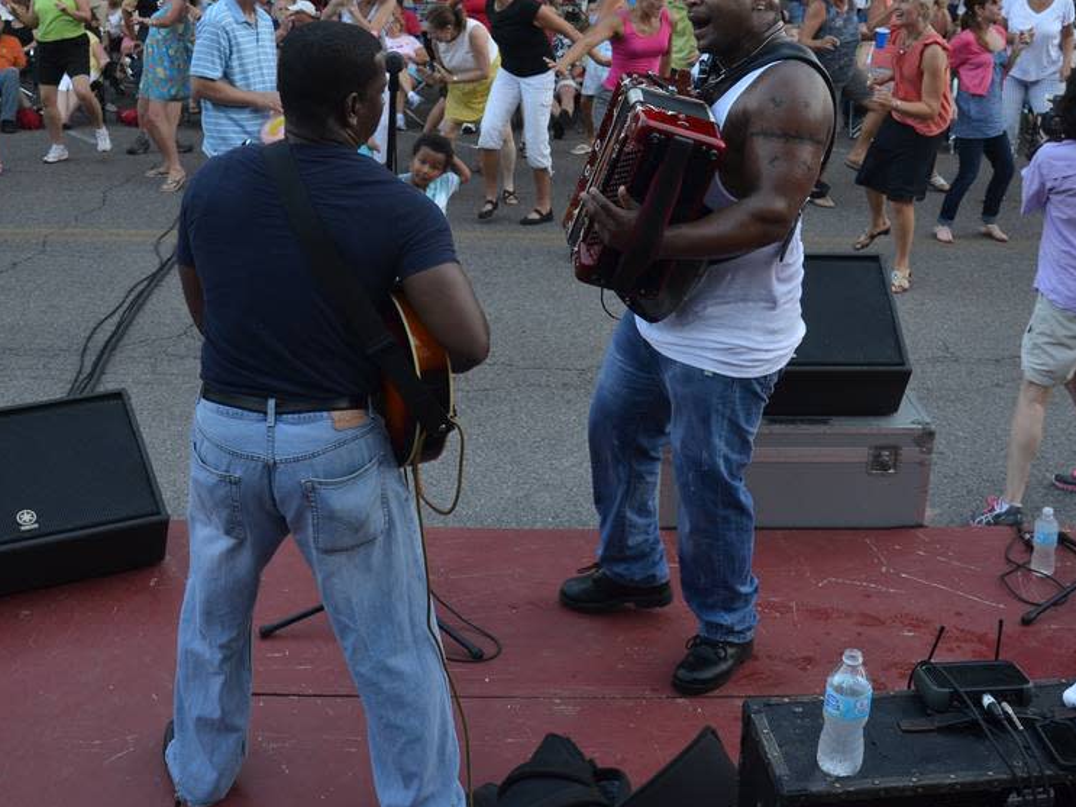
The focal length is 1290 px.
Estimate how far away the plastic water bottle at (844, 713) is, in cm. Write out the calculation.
Edges: (854, 648), (838, 778)
True span ≈ 25.1 cm
Apparent span = √((854 - 838)² + (778 - 648)²) = 131 px
Distance = focal length · true span / apparent span = 1290 · 25.1 / 131 = 247.2 cm
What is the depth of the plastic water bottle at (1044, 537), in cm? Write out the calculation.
Edges: (1048, 506), (1040, 576)
True span ≈ 23.3 cm
Apparent span = √((1048 - 1040)² + (576 - 506)²) = 70 px
Distance = focal length · true span / apparent span = 1290 · 23.3 / 70 = 429.4 cm
